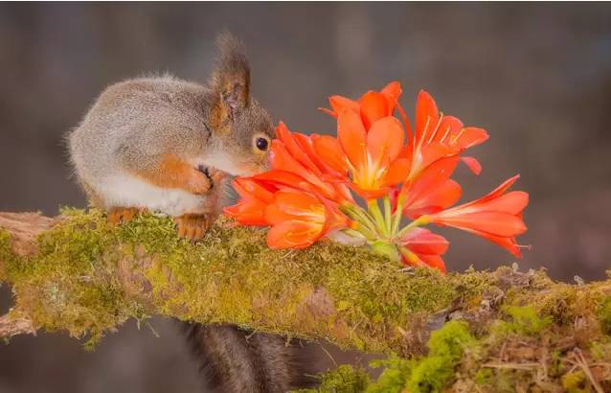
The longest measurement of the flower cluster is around 7 in.
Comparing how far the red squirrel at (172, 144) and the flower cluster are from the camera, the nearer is the flower cluster.
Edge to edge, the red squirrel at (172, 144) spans 6 in.
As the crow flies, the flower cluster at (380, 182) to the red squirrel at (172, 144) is 9 in.
